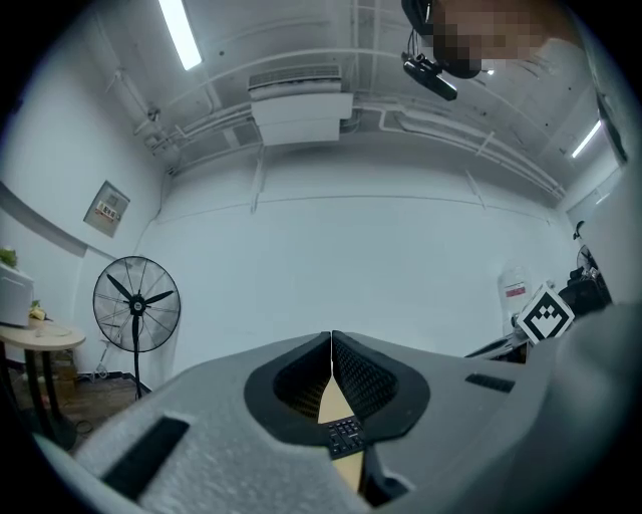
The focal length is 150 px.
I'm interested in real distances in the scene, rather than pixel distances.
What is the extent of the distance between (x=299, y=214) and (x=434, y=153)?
6.887 feet

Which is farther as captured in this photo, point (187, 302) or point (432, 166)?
point (432, 166)

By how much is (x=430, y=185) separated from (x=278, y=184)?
162.9 cm

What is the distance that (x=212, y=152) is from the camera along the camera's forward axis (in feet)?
5.209

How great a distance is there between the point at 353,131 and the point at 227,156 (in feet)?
5.435

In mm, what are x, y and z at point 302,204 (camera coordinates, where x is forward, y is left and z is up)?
(1301, 199, 471)

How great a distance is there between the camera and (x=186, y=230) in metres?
1.278

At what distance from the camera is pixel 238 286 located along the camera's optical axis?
1058 mm

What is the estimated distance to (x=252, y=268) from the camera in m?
1.107

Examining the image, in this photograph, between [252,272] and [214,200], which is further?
[214,200]

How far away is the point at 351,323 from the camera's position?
3.111ft

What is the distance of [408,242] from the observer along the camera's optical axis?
1.136 meters

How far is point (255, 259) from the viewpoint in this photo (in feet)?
3.714

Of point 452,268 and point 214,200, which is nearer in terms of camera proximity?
point 452,268

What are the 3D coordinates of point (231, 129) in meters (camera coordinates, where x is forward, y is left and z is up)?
(1.351, 1.147, 1.573)

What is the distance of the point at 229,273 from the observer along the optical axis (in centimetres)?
109.7

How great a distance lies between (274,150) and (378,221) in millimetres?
1603

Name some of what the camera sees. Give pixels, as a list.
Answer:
- keyboard [345,436]
